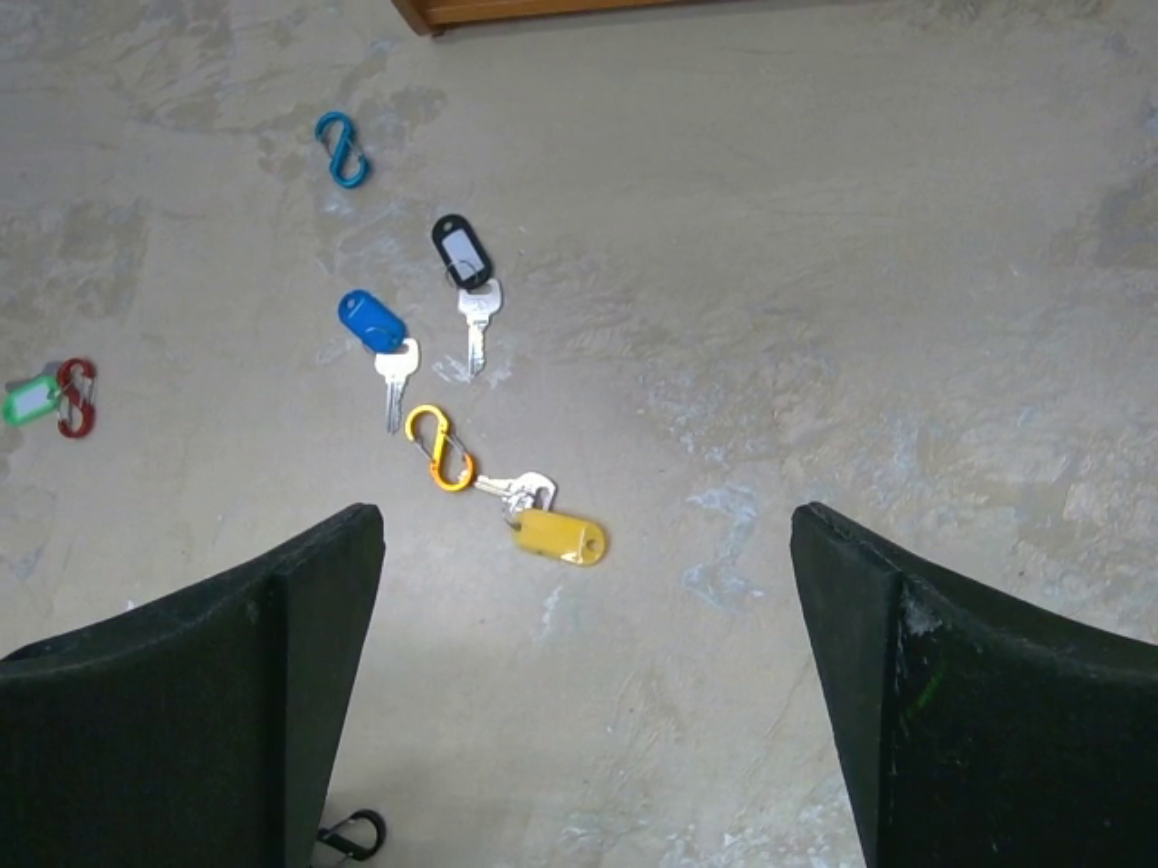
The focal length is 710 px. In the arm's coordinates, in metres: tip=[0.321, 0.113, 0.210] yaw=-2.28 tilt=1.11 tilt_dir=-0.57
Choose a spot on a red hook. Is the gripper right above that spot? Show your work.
Red hook: pixel (78, 371)
Spot straight below the gripper: (703, 553)
Gap right in the picture ≈ -0.388 m
Gap up in the picture ≈ 0.118 m
Picture right, in the arm's axes = (cos(yaw), sin(yaw)) = (cos(-2.28), sin(-2.28)) = (-0.651, -0.759)
Picture up, in the arm's axes = (-sin(yaw), cos(yaw)) = (0.759, -0.651)
Move = gap right × picture right + gap up × picture up = -0.388 × (-0.651, -0.759) + 0.118 × (0.759, -0.651) = (0.342, 0.218) m
New position = tip + move = (0.321, 0.113) + (0.342, 0.218) = (0.663, 0.331) m
Length of the move = √(0.342² + 0.218²) = 0.406 m
Lined up (within 0.02 m)? 0.406 ≥ 0.02, so no
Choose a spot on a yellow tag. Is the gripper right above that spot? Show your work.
Yellow tag: pixel (576, 541)
Spot straight below the gripper: (703, 553)
Gap right in the picture ≈ -0.060 m
Gap up in the picture ≈ 0.007 m
Picture right, in the arm's axes = (cos(yaw), sin(yaw)) = (cos(-2.28), sin(-2.28)) = (-0.651, -0.759)
Picture up, in the arm's axes = (-sin(yaw), cos(yaw)) = (0.759, -0.651)
Move = gap right × picture right + gap up × picture up = -0.060 × (-0.651, -0.759) + 0.007 × (0.759, -0.651) = (0.044, 0.041) m
New position = tip + move = (0.321, 0.113) + (0.044, 0.041) = (0.365, 0.154) m
Length of the move = √(0.044² + 0.041²) = 0.060 m
Lined up (within 0.02 m)? 0.060 ≥ 0.02, so no
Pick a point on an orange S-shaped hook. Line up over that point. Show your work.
Orange S-shaped hook: pixel (436, 452)
Spot straight below the gripper: (703, 553)
Gap right in the picture ≈ -0.135 m
Gap up in the picture ≈ 0.053 m
Picture right, in the arm's axes = (cos(yaw), sin(yaw)) = (cos(-2.28), sin(-2.28)) = (-0.651, -0.759)
Picture up, in the arm's axes = (-sin(yaw), cos(yaw)) = (0.759, -0.651)
Move = gap right × picture right + gap up × picture up = -0.135 × (-0.651, -0.759) + 0.053 × (0.759, -0.651) = (0.128, 0.068) m
New position = tip + move = (0.321, 0.113) + (0.128, 0.068) = (0.449, 0.181) m
Length of the move = √(0.128² + 0.068²) = 0.145 m
Lined up to begin with (within 0.02 m)? 0.145 ≥ 0.02, so no
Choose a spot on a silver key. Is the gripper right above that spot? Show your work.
Silver key: pixel (395, 366)
Spot straight below the gripper: (703, 553)
Gap right in the picture ≈ -0.164 m
Gap up in the picture ≈ 0.103 m
Picture right, in the arm's axes = (cos(yaw), sin(yaw)) = (cos(-2.28), sin(-2.28)) = (-0.651, -0.759)
Picture up, in the arm's axes = (-sin(yaw), cos(yaw)) = (0.759, -0.651)
Move = gap right × picture right + gap up × picture up = -0.164 × (-0.651, -0.759) + 0.103 × (0.759, -0.651) = (0.185, 0.057) m
New position = tip + move = (0.321, 0.113) + (0.185, 0.057) = (0.506, 0.170) m
Length of the move = √(0.185² + 0.057²) = 0.194 m
Lined up (within 0.02 m)? 0.194 ≥ 0.02, so no
